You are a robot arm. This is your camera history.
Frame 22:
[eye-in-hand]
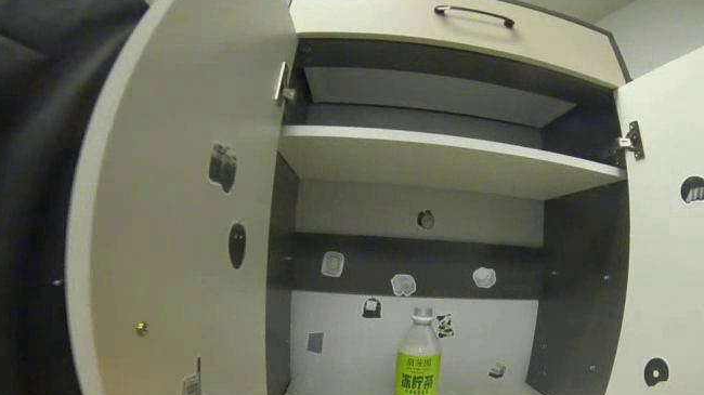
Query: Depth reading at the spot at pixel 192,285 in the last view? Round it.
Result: Close to 18 cm.
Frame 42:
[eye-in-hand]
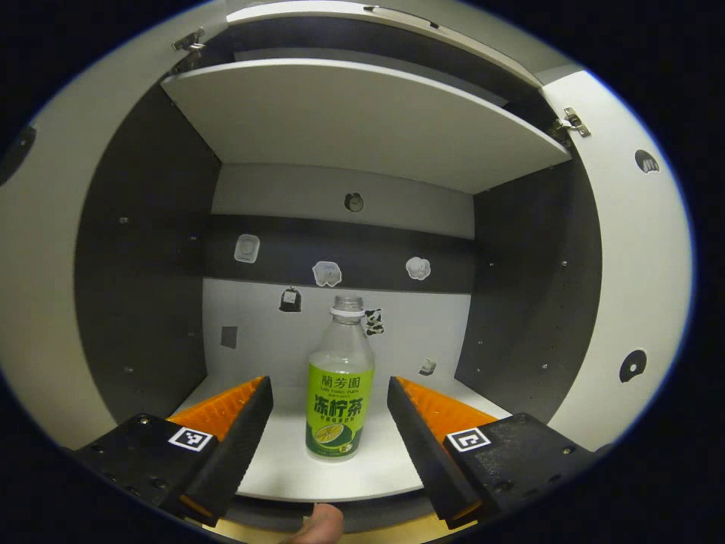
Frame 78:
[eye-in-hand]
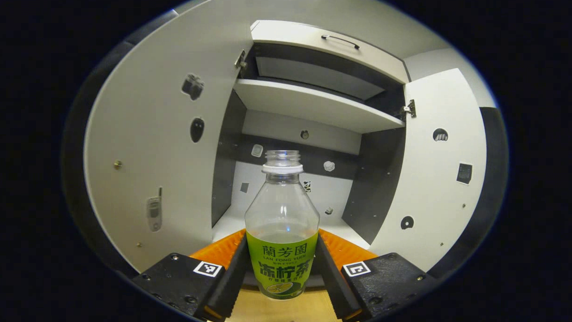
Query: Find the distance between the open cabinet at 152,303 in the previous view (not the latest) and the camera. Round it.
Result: It's about 18 cm away.
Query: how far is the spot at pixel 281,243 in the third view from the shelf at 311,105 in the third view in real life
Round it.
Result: roughly 40 cm
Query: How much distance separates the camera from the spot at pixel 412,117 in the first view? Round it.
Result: 68 cm from the camera.
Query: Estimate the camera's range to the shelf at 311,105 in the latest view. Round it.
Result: Roughly 40 cm from the viewpoint.
